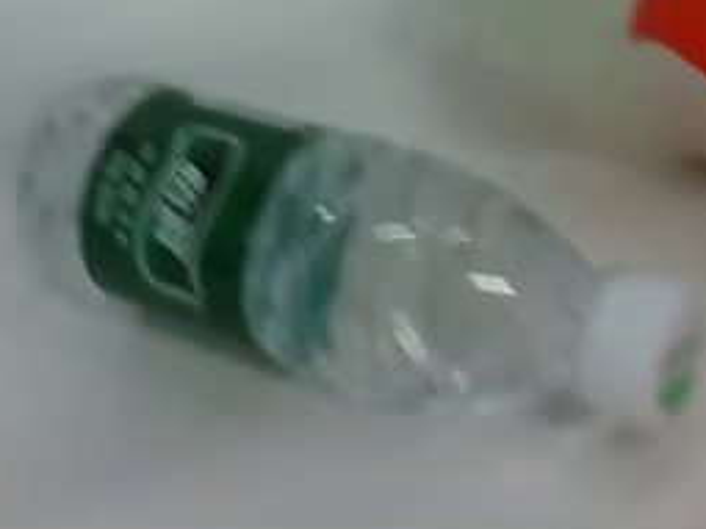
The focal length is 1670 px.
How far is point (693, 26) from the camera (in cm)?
46.3
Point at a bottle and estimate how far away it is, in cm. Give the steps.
Location: (369, 267)
Endpoints: (22, 166), (696, 368)
Size in pixels = √((696 − 22)² + (368 − 166)²) = 704 px
True size ≈ 17.6 cm
Depth = focal length × true size ÷ size in pixels = 1670 × 17.6 ÷ 704 = 41.8 cm
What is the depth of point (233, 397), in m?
0.423
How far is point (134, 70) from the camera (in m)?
0.579
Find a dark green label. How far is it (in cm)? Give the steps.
Location: (184, 175)
Endpoints: (159, 310), (211, 106)
Size in pixels = √((211 − 159)² + (310 − 106)²) = 211 px
True size ≈ 5.3 cm
Depth = focal length × true size ÷ size in pixels = 1670 × 5.3 ÷ 211 = 41.9 cm
